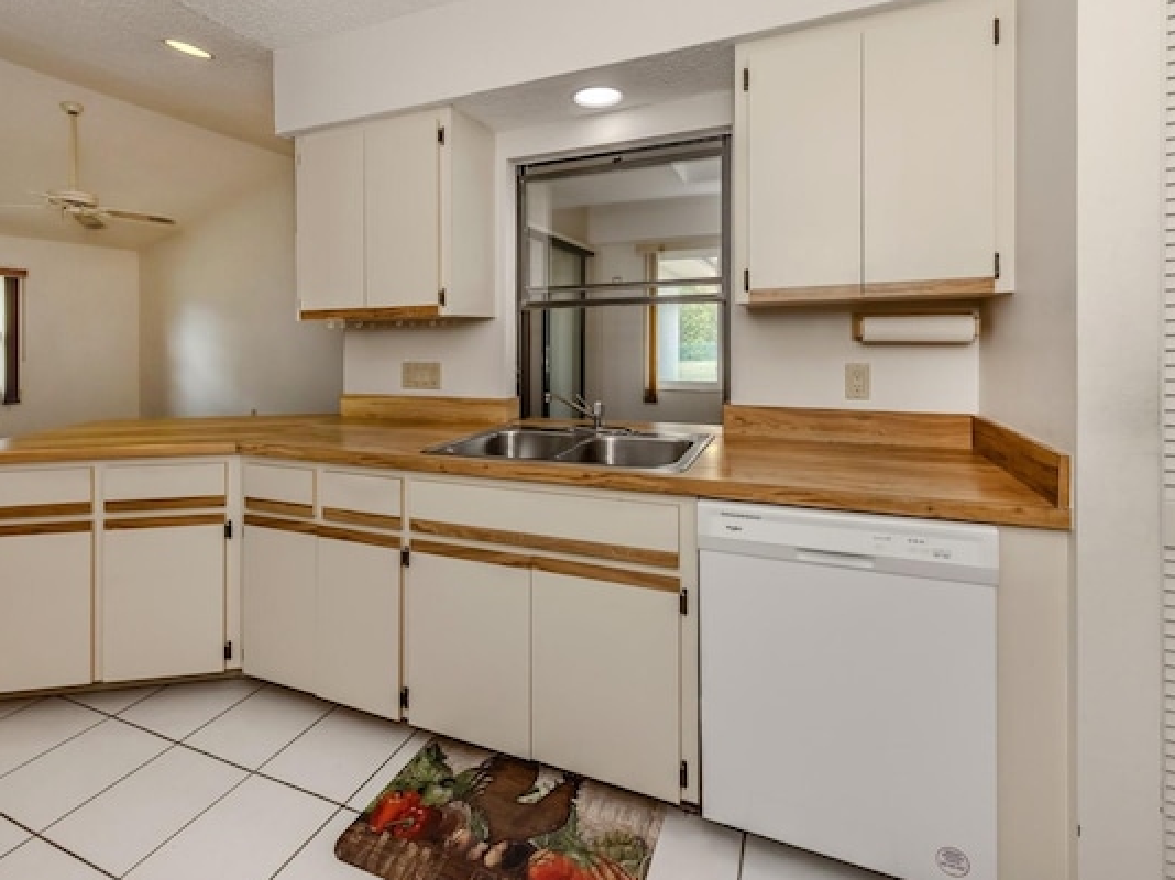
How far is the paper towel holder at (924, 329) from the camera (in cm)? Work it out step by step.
Opposite edges: (852, 327), (980, 327)
True size ~ 38.7 cm
Size in the image = 980 - 852 = 128 px
Focal length ~ 560 px
Distance = focal length * true size / size in the image = 560 * 38.7 / 128 = 169.3 cm
